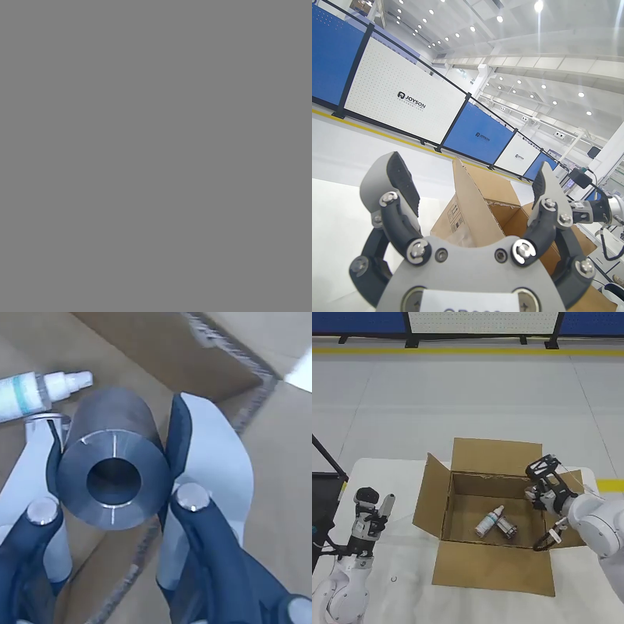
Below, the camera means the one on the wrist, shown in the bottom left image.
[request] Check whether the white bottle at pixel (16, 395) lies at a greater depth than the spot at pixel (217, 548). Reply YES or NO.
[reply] YES.
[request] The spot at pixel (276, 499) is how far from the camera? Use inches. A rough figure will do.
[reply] 8 inches.
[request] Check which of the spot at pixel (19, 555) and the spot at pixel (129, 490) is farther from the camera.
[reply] The spot at pixel (129, 490).
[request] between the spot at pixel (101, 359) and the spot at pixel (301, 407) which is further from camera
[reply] The spot at pixel (101, 359).
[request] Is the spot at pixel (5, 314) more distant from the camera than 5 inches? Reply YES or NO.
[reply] YES.
